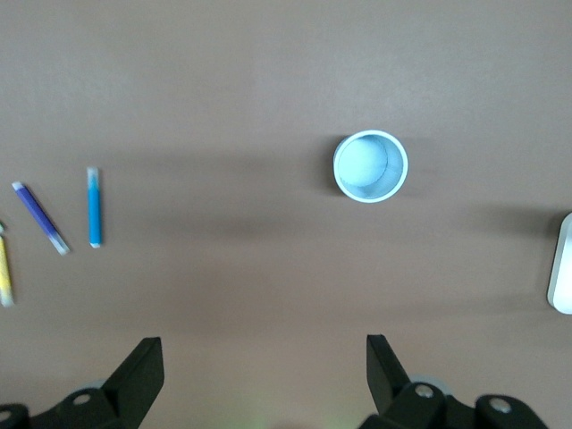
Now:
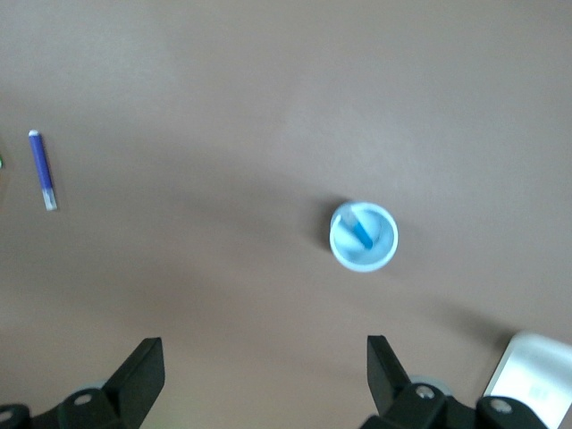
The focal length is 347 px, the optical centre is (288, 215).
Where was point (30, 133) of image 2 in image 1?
[15, 187]
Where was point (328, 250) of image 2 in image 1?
[339, 194]
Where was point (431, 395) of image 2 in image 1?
on the gripper
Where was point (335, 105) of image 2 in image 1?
[297, 43]
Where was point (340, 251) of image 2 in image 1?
[352, 190]
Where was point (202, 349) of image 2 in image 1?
[255, 334]
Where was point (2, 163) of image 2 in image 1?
[3, 226]
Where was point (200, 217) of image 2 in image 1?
[205, 208]
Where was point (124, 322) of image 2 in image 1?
[173, 333]
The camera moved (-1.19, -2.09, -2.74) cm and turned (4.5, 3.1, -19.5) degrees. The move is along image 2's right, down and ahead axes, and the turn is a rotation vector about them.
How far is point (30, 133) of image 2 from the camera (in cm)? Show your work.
Same point in image 1: (15, 187)
Lens distortion: small
Corrected for the turn = (15, 187) rotated by (-4.5, -3.1, 19.5) degrees = (9, 118)
Parallax in x = 9 - 30 = -21 px
Pixels from centre = 9 - 288 = -279 px
Depth = (focal length * move right - pixels from centre * move ahead) / parallax = (347 * (-1.19) - (-279) * (-2.74)) / (-21) = (-412.93 - 764.46) / (-21) = -1177.39 / (-21) = 56.1 cm
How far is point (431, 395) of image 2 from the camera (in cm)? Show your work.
Same point in image 1: it moves with the camera, so can't triangulate
Depth by eye: about 10.1 cm
